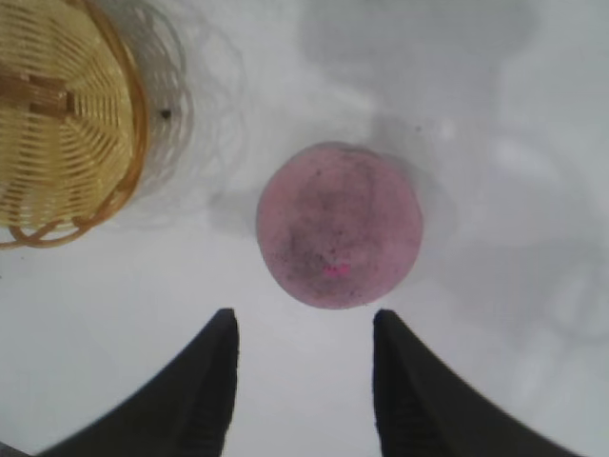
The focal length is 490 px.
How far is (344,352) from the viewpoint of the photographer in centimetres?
23.4

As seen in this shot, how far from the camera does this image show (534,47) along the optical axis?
18.5 centimetres

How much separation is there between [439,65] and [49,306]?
23.2 centimetres

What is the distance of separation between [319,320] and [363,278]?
2.32 inches

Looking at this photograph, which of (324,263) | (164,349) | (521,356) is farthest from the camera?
(164,349)

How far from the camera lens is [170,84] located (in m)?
0.22

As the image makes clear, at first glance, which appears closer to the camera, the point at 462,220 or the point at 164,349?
the point at 462,220

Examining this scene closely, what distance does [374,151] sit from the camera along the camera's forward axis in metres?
0.21

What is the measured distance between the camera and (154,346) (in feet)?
0.85

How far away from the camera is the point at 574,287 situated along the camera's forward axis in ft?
0.67

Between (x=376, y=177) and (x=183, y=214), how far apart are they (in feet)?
0.33

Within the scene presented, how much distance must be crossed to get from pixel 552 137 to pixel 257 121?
120 millimetres

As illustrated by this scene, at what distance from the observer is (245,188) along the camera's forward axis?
0.23 metres

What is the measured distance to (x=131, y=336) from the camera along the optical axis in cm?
26.0

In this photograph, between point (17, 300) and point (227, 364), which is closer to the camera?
point (227, 364)

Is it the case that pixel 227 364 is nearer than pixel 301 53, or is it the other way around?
pixel 227 364

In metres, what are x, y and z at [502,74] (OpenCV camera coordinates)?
(0.075, -0.055, 0.190)

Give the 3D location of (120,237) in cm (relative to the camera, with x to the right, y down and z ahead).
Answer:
(-9.4, 1.0, 24.6)

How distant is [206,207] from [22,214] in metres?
0.08

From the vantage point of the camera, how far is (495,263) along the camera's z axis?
0.685 feet

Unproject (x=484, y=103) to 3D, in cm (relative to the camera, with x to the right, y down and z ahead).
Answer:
(7.0, -4.5, 19.4)

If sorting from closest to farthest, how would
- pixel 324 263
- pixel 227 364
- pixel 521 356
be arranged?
pixel 227 364, pixel 324 263, pixel 521 356

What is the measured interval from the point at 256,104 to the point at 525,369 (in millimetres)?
167
